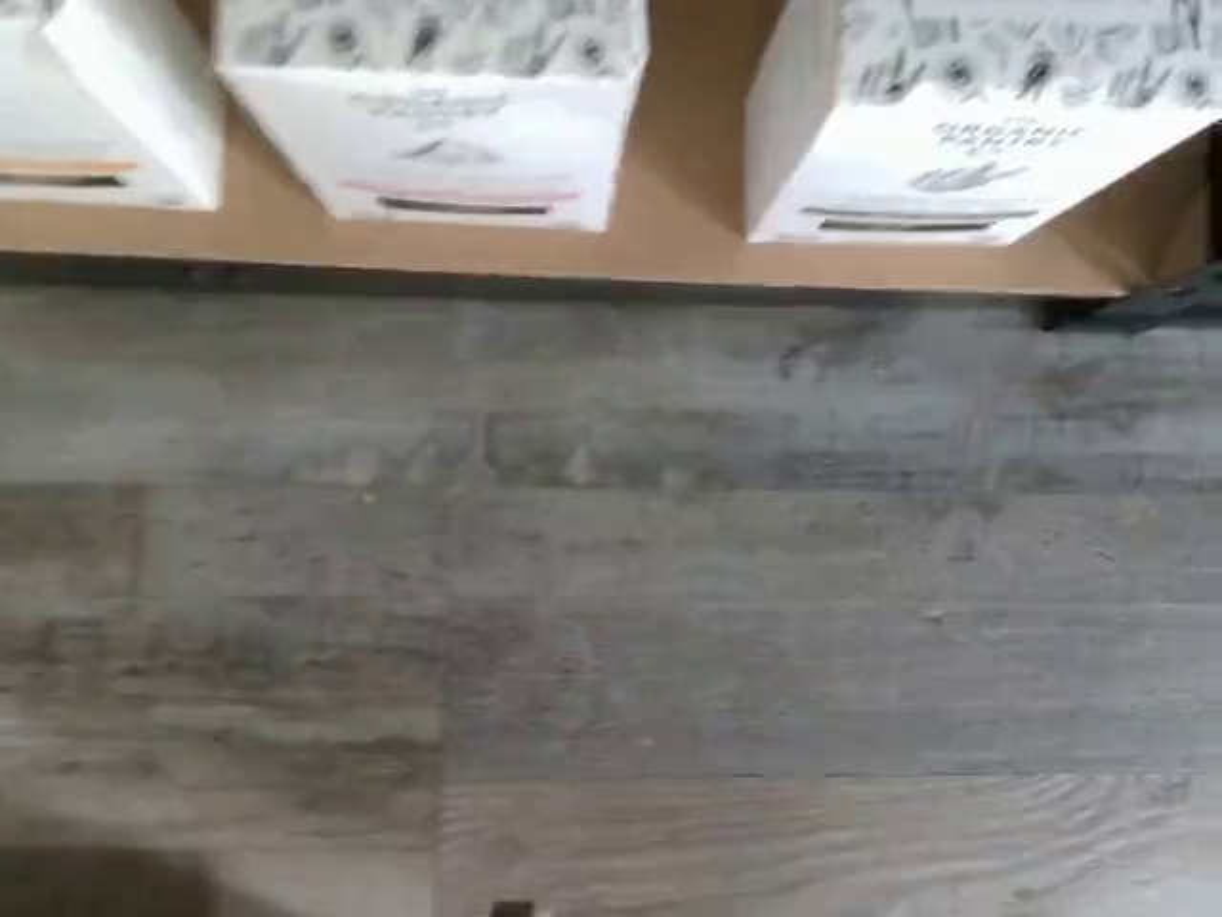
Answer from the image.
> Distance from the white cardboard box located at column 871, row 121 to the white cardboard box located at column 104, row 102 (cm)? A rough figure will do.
I'd say 25 cm.
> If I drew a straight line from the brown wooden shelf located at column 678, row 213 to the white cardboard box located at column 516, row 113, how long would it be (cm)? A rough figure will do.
I get 17 cm.
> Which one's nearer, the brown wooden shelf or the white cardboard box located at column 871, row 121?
The white cardboard box is nearer the lens.
